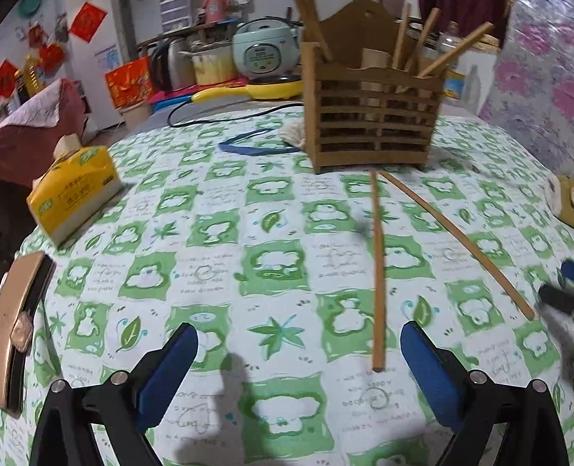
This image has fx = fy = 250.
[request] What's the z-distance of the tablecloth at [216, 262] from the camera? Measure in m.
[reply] 0.175 m from the camera.
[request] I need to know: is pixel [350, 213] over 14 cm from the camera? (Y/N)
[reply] Y.
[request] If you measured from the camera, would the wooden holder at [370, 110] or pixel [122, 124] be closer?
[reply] The wooden holder at [370, 110].
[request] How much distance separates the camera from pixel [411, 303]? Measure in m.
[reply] 0.143 m.
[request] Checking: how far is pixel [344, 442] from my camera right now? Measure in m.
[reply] Around 0.087 m.
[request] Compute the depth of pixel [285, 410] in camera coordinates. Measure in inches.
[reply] Its depth is about 4.0 in.
